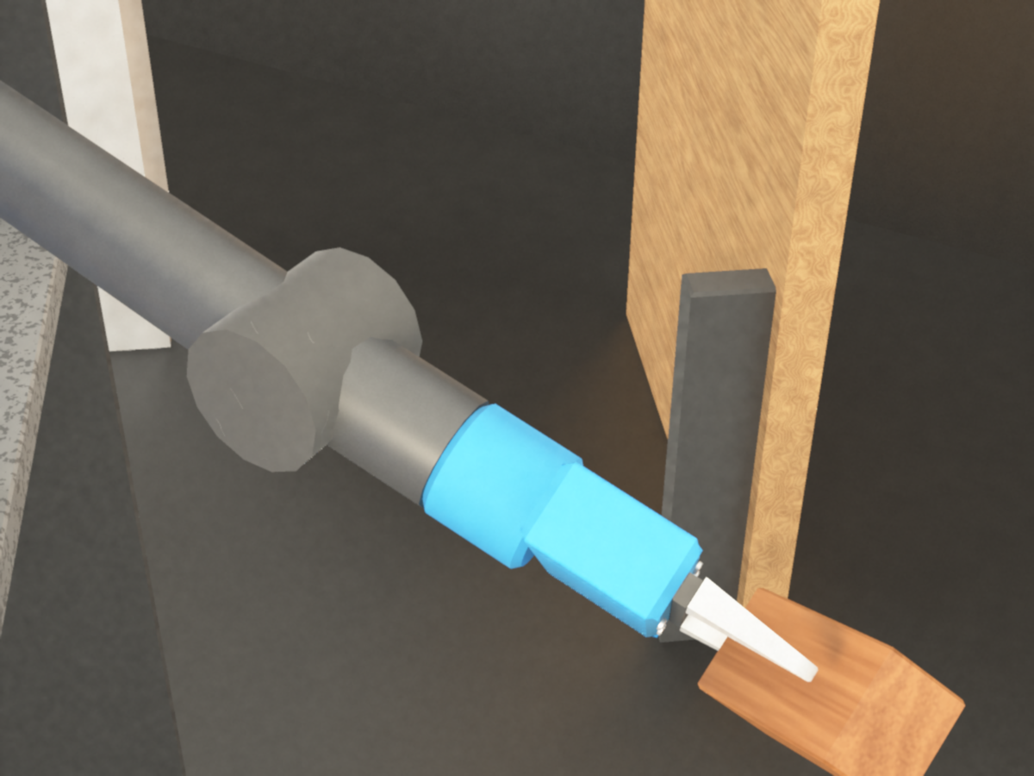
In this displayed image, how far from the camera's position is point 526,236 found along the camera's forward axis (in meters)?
2.877

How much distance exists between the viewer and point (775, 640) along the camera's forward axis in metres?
0.517

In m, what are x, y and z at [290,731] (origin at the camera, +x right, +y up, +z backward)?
(-0.279, -0.423, -1.940)

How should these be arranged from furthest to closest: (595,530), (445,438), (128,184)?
(128,184) > (445,438) > (595,530)

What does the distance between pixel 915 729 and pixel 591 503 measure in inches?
5.33

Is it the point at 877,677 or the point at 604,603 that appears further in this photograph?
the point at 604,603

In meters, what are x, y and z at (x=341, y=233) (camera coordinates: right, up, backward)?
(-0.321, 0.283, -2.882)

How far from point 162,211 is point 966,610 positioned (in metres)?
1.714

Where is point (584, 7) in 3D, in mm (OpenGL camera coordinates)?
(128, 718, -2970)

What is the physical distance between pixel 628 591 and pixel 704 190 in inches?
62.14

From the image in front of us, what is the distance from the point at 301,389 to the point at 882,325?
7.235ft

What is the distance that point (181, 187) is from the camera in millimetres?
3011

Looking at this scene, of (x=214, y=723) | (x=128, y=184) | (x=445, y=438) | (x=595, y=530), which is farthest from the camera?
(x=214, y=723)

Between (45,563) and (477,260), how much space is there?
1480mm

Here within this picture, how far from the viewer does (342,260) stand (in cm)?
61.0

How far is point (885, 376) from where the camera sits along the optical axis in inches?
100.05

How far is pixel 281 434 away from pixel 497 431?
0.081 m

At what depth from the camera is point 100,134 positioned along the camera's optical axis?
234.2 cm

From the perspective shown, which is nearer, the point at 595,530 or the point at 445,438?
the point at 595,530

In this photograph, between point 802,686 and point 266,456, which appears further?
point 266,456

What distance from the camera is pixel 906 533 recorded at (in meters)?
2.240

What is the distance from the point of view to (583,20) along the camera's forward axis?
9.795ft

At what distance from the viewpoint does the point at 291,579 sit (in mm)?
2155
